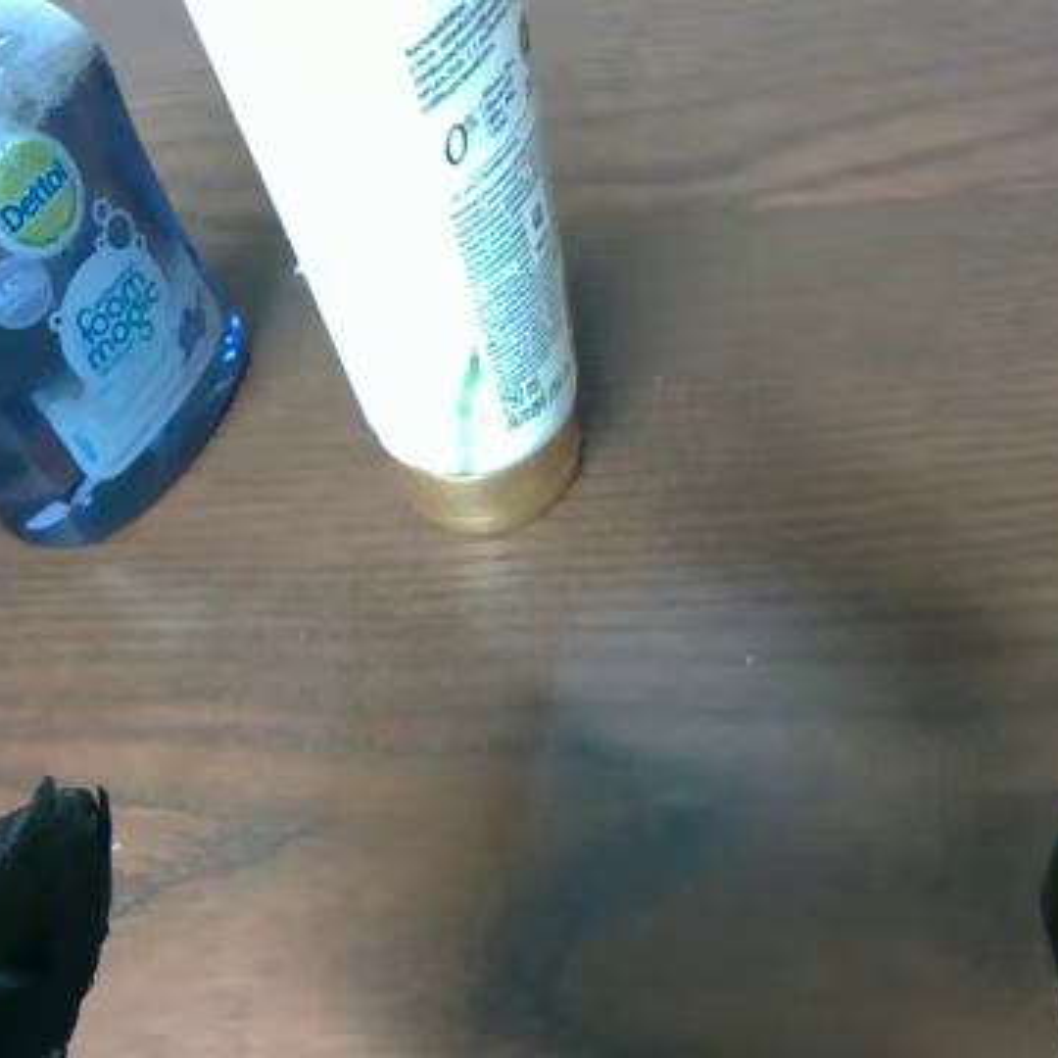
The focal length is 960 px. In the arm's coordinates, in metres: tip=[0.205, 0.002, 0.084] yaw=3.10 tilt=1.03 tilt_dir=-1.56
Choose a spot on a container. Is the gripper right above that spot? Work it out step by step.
Container: at (383, 89)
Where the gripper would land: (620, 1009)
Offset right in the picture ≈ -0.025 m
Offset up in the picture ≈ 0.098 m
Picture right, in the arm's axes = (cos(yaw), sin(yaw)) = (cos(3.10), sin(3.10)) = (-0.999, 0.042)
Picture up, in the arm's axes = (-sin(yaw), cos(yaw)) = (-0.042, -0.999)
Move = offset right × picture right + offset up × picture up = -0.025 × (-0.999, 0.042) + 0.098 × (-0.042, -0.999) = (0.021, -0.099) m
Target = tip + move = (0.205, 0.002) + (0.021, -0.099) = (0.226, -0.097) m
Distance to move = √(0.021² + (-0.099)²) = 0.101 m
Lined up (within 0.02 m)? 0.101 ≥ 0.02, so no
